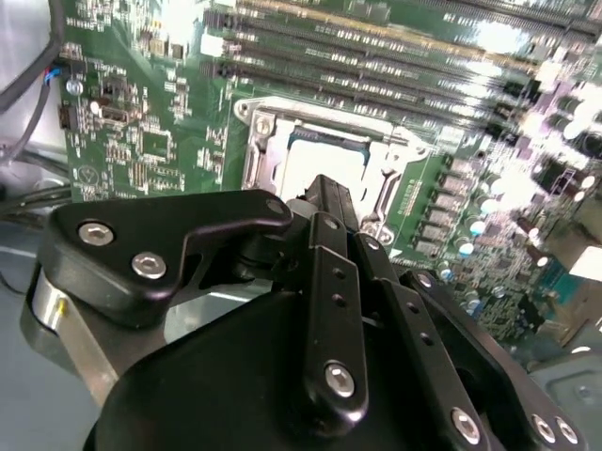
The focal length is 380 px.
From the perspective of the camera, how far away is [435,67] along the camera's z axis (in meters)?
0.173

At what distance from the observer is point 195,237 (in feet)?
0.281

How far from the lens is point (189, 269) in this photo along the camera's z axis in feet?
0.306

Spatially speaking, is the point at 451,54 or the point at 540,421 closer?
the point at 540,421

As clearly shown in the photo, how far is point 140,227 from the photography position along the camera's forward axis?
0.079 meters

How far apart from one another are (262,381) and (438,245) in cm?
18.2

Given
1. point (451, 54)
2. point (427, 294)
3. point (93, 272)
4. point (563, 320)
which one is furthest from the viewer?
point (563, 320)

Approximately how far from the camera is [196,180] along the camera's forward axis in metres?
0.213

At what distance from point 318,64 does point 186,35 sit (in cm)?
6.4

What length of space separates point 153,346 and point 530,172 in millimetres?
203

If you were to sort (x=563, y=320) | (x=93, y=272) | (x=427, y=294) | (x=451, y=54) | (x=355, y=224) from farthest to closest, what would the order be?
(x=563, y=320), (x=451, y=54), (x=355, y=224), (x=427, y=294), (x=93, y=272)

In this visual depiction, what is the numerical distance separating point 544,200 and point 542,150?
0.030m

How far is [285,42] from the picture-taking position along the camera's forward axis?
6.73 inches

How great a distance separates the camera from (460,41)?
0.550ft

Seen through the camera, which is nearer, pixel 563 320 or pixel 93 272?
pixel 93 272

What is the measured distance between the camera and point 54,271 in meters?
0.069

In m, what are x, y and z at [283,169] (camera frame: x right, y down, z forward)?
(-0.008, -0.029, 0.198)

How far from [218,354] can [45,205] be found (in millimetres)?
232

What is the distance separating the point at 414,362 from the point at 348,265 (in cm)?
3.0

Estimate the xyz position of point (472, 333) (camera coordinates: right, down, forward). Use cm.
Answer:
(4.7, 3.0, 10.2)

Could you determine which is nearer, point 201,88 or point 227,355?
point 227,355

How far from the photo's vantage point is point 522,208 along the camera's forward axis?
20.7cm

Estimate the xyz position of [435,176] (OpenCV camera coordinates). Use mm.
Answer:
(73, -26, 201)
